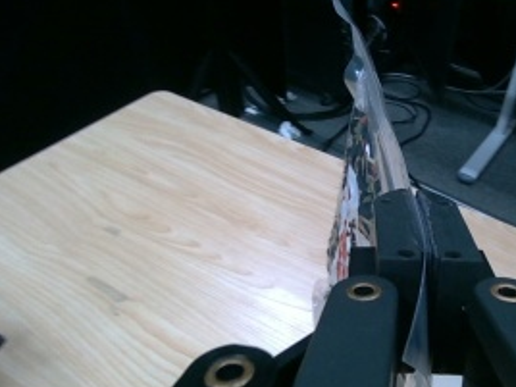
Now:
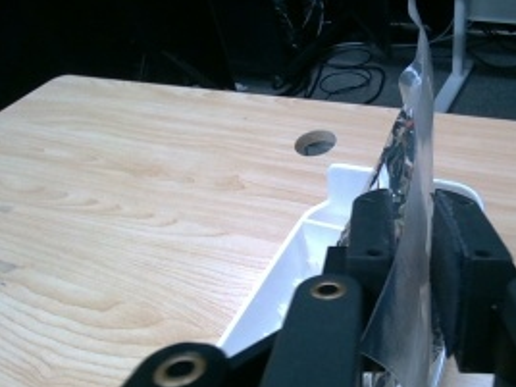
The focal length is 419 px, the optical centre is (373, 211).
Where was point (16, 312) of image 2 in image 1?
[129, 347]
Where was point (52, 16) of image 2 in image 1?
[140, 4]
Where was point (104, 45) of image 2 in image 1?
[177, 36]
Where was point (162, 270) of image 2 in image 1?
[261, 336]
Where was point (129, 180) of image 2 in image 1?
[229, 228]
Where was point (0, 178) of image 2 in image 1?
[108, 195]
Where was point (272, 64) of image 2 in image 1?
[326, 82]
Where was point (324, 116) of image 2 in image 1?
hidden
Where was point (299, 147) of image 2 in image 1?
hidden
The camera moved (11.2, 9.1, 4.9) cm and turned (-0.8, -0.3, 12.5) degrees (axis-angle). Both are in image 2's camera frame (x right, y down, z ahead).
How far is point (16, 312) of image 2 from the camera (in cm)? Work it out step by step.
Same point in image 1: (129, 347)
Lens distortion: small
With the camera's turn undone = (129, 347) rotated by (0.8, 0.3, -12.5) degrees = (167, 389)
Shift in x = 167 - 16 = 151 px
Pixels from centre = 167 - 373 = -206 px
Depth = (focal length * move right - pixels from centre * move ahead) / shift = (419 * 11.2 - (-206) * 4.9) / 151 = (4692.8 - (-1009.4)) / 151 = 5702.2 / 151 = 37.8 cm
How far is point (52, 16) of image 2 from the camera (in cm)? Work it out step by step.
Same point in image 1: (140, 4)
Lens distortion: small
With the camera's turn undone = (140, 4) rotated by (0.8, 0.3, -12.5) degrees = (101, 53)
Shift in x = 101 - 52 = 49 px
Pixels from centre = 101 - 373 = -272 px
Depth = (focal length * move right - pixels from centre * move ahead) / shift = (419 * 11.2 - (-272) * 4.9) / 49 = (4692.8 - (-1332.8)) / 49 = 6025.6 / 49 = 123.0 cm
